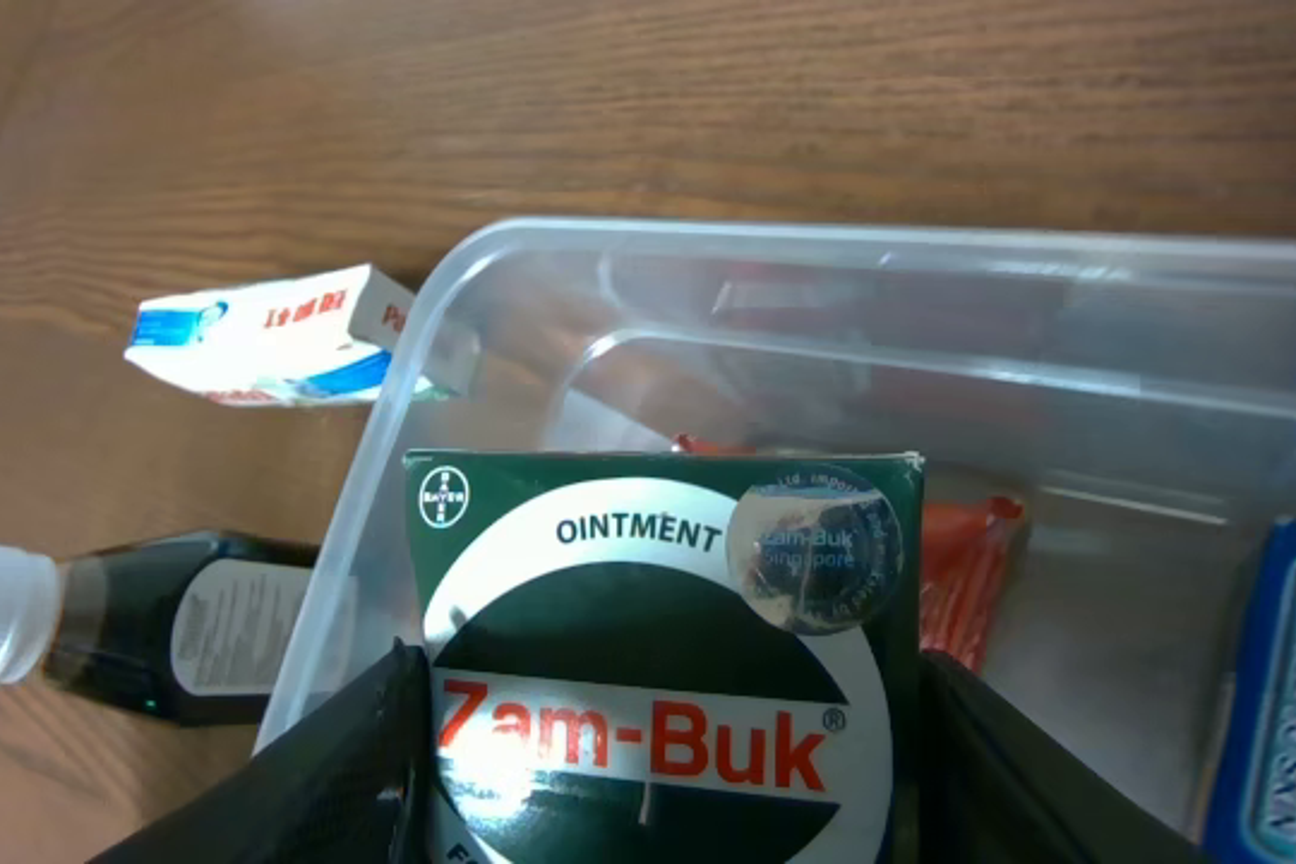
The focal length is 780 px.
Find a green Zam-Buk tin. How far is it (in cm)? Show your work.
Position in the image: (670, 596)
Edge pixels: (430, 657), (915, 657)
Apparent size = 915 - 430 = 485 px
Actual size ≈ 5.3 cm
Depth = focal length × actual size / apparent size = 780 × 5.3 / 485 = 8.5 cm
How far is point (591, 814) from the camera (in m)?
0.08
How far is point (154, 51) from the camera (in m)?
0.47
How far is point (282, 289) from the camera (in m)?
0.25
